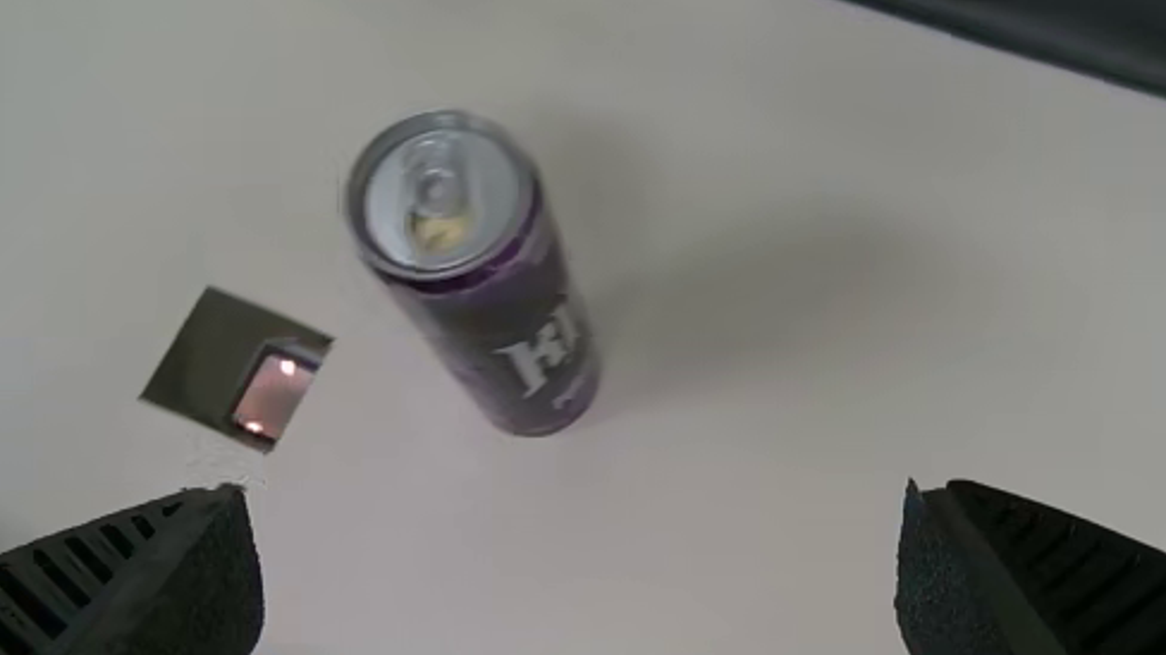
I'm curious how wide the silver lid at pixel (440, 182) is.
5.0 centimetres wide.

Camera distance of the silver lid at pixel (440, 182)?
About 26.8 centimetres.

